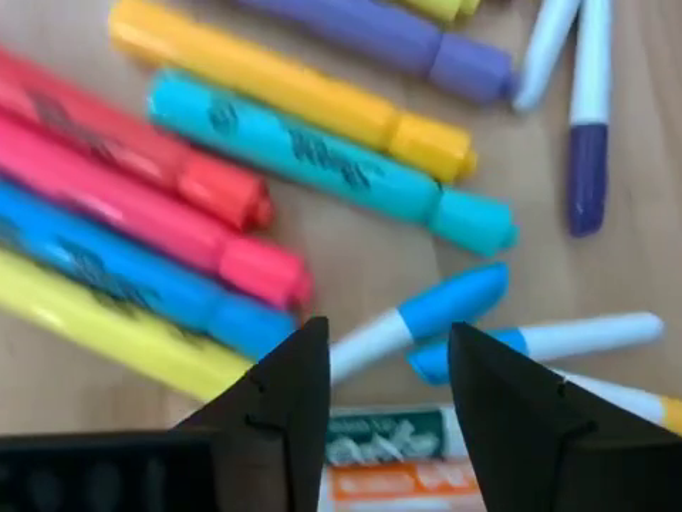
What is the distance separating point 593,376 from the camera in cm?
16.8

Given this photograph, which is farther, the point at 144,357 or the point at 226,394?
the point at 144,357

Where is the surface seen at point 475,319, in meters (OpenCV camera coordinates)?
(0.046, 0.022, 0.157)

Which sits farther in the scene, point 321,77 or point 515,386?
point 321,77

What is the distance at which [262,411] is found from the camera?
63 millimetres

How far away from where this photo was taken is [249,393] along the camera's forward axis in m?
0.069

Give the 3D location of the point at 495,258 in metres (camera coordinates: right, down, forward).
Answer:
(0.056, 0.001, 0.166)

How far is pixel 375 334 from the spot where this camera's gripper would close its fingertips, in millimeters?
45

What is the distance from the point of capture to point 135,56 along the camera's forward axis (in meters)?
0.157

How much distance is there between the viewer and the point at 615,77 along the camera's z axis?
0.172 meters

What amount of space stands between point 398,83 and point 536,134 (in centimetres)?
5.5

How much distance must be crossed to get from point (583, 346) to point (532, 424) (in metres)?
0.111

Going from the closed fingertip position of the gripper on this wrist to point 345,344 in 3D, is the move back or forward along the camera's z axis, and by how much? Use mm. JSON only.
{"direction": "forward", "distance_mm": 46}

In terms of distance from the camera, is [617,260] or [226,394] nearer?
[226,394]

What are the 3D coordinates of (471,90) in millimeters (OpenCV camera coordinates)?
(45, -58, 159)

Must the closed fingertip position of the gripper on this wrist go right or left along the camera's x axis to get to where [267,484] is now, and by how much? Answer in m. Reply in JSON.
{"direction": "left", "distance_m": 0.022}

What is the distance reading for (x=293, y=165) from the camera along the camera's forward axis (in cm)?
15.1

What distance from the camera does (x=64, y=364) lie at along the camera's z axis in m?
0.155

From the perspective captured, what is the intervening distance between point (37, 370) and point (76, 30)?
0.115 metres

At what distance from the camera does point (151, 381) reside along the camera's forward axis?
0.157m

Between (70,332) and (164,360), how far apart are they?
0.030 metres

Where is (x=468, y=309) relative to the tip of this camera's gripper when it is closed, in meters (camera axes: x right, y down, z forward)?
(0.029, -0.002, 0.043)

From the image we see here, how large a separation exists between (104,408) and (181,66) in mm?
117

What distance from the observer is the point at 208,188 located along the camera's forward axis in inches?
5.74
